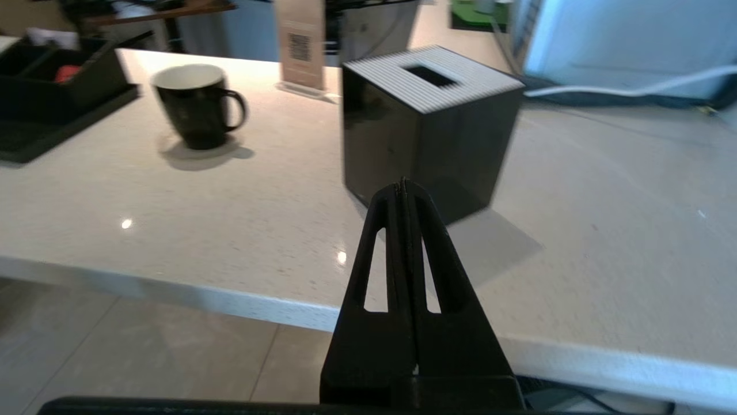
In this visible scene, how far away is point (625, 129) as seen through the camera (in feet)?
1.901

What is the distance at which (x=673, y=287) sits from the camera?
0.350m

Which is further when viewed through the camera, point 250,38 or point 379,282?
point 250,38

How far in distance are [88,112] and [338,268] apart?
1.655 feet

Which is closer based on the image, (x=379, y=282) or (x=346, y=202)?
(x=379, y=282)

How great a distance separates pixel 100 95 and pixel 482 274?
0.637 m

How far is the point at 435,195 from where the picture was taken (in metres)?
0.352

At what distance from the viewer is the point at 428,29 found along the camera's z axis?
96.8cm

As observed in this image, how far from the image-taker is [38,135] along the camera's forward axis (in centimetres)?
52.9

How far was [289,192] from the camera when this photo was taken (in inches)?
17.47

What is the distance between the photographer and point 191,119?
47.7cm

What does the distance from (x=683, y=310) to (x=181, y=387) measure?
1230 millimetres

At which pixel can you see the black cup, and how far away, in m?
[196,109], 0.470 m

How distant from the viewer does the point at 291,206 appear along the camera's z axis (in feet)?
1.395

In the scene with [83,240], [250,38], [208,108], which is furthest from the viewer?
[250,38]

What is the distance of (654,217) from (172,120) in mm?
602

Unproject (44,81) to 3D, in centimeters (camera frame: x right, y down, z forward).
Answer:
(-47.6, -18.4, 53.7)

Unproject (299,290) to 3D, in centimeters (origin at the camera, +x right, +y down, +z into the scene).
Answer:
(-6.5, 7.4, 33.7)
